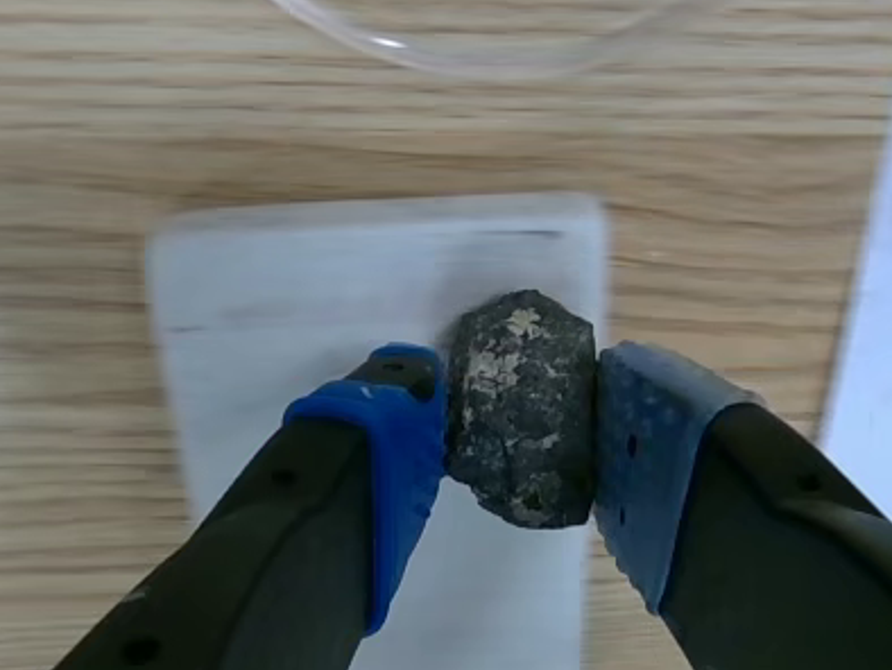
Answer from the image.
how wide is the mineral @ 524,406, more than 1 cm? Yes.
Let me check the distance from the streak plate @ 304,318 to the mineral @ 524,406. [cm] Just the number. 3.4
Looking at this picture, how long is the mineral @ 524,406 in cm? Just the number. 3.5
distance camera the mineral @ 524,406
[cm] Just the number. 12.8
